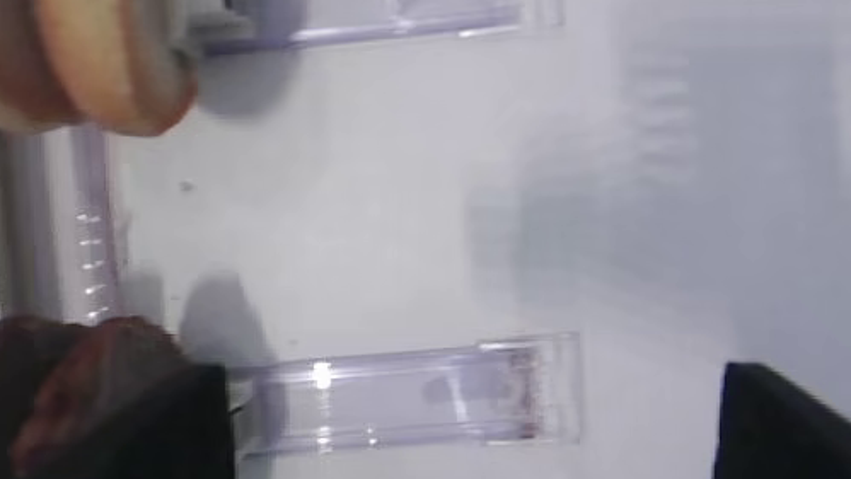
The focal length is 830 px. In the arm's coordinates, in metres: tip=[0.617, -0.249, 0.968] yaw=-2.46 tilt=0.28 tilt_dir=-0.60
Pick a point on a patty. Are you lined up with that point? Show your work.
Patty: at (46, 394)
Spot straight below the gripper: (511, 262)
Error right in the image ≈ -0.124 m
Error up in the image ≈ -0.028 m
Image right, in the arm's axes = (cos(yaw), sin(yaw)) = (cos(-2.46), sin(-2.46)) = (-0.777, -0.630)
Image up, in the arm's axes = (-sin(yaw), cos(yaw)) = (0.630, -0.777)
Move = error right × image right + error up × image up = -0.124 × (-0.777, -0.630) + (-0.028) × (0.630, -0.777) = (0.079, 0.100) m
Goal = tip + move = (0.617, -0.249) + (0.079, 0.100) = (0.696, -0.149) m
Distance to move = √(0.079² + 0.100²) = 0.127 m
Lined up (within 0.02 m)? 0.127 ≥ 0.02, so no
